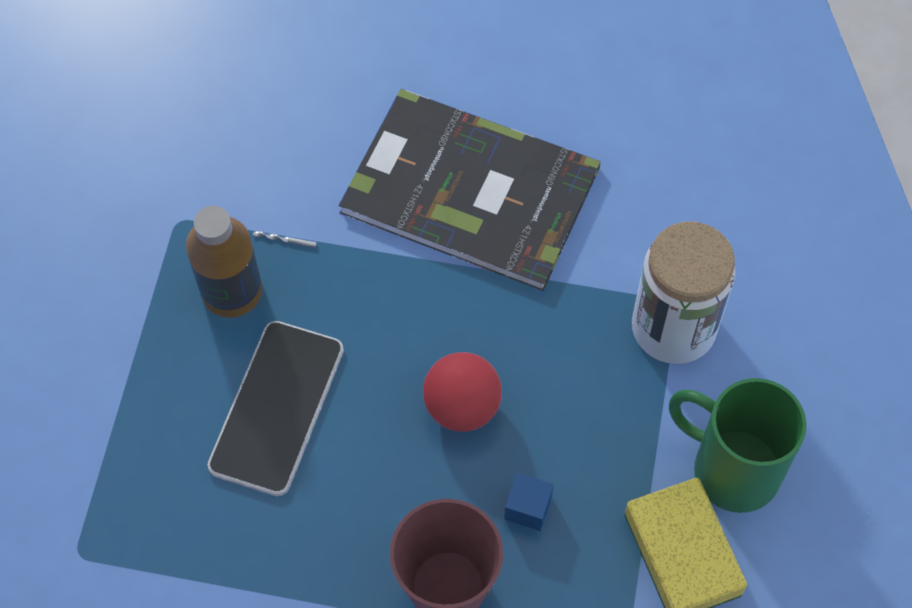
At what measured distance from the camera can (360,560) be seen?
4.453 ft

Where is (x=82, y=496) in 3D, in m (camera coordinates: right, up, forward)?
(-0.315, -0.162, 1.383)

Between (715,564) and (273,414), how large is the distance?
392 mm

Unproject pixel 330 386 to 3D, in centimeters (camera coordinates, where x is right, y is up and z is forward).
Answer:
(-10.9, -7.1, 142.4)

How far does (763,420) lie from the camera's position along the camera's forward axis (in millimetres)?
1364

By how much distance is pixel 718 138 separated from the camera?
5.032ft

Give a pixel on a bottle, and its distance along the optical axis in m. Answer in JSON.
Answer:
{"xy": [223, 263], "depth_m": 1.372}

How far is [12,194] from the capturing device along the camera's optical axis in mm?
1512

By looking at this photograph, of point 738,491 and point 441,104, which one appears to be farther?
point 441,104

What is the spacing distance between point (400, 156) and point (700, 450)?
393 millimetres

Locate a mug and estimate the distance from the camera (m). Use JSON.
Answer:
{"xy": [750, 433], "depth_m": 1.398}

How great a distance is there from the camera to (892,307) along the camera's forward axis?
4.777 ft

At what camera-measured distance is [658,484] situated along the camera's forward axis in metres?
1.39

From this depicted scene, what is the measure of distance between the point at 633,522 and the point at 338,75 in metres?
0.52

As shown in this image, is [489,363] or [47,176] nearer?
[489,363]

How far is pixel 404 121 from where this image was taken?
152.7cm

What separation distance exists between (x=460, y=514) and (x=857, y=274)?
44.1 cm

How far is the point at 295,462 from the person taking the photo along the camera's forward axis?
1387 mm
